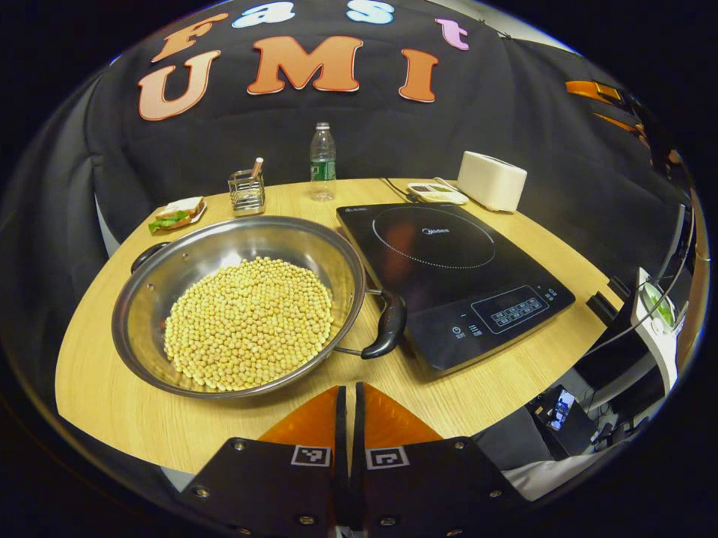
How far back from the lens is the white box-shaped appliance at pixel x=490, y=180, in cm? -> roughly 52.6 cm
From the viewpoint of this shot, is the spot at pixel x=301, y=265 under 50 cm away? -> yes
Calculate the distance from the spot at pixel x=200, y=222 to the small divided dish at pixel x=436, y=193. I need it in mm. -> roughly 616 mm
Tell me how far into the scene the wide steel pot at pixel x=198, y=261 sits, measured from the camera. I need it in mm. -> roughly 279 mm
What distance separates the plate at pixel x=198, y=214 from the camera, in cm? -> roughly 48.4 cm
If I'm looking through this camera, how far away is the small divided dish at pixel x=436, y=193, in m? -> roughly 0.596 m
